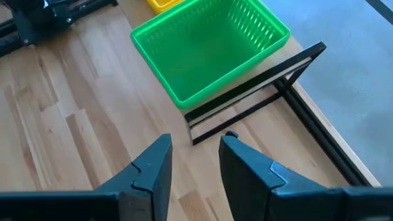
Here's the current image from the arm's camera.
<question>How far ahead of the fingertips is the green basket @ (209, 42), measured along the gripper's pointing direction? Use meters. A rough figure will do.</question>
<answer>Approximately 0.24 m</answer>
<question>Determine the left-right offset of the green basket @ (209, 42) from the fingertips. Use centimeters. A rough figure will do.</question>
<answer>4 cm right</answer>
